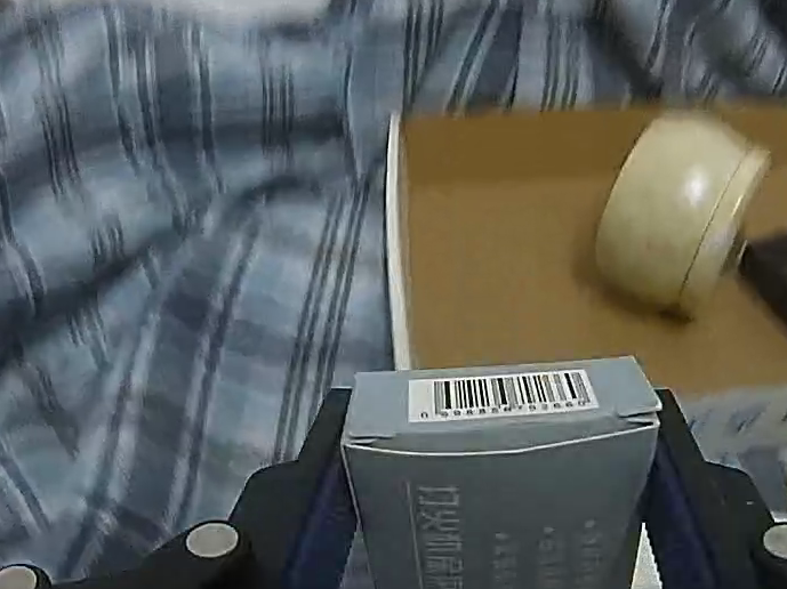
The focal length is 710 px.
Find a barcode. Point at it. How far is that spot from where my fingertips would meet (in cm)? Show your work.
Where the fingertips would meet: pixel (498, 409), depth ≈ 13.1 cm
Barcode: pixel (440, 400), depth ≈ 10.5 cm
Forward = object depth − fingertip depth = 10.5 − 13.1 = -2.6 cm
Right of the fingertips ≈ -0.9 cm
Down from the fingertips ≈ -0.8 cm
Straight-line distance = √(forward² + right² + down²) = √((-2.6)² + (-0.9)² + (-0.8)²) = 2.9 cm
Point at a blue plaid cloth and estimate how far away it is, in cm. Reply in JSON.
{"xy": [8, 297], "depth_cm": 21.7}
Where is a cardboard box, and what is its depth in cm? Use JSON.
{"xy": [497, 487], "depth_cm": 9.9}
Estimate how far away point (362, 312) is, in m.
0.28
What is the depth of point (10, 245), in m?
0.25
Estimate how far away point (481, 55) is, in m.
0.33
